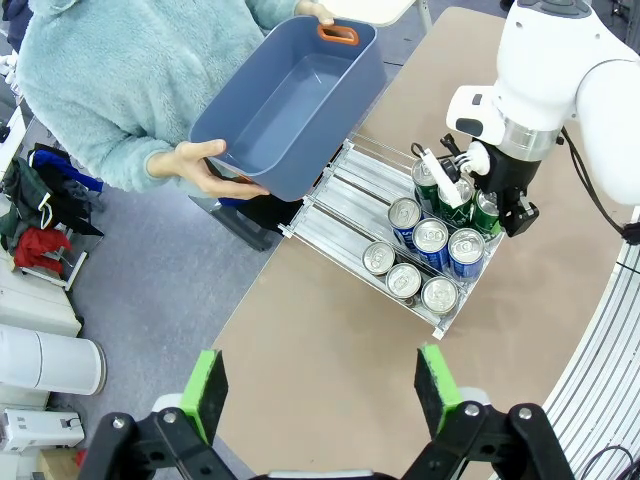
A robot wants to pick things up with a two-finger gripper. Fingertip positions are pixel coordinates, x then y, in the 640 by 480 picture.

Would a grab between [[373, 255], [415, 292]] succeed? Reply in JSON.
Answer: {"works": false, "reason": "too_narrow"}

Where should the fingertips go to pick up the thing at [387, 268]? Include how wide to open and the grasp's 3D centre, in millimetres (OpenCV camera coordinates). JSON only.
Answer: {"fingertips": [[380, 288], [407, 259]], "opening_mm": 61, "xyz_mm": [112, 46, 544]}

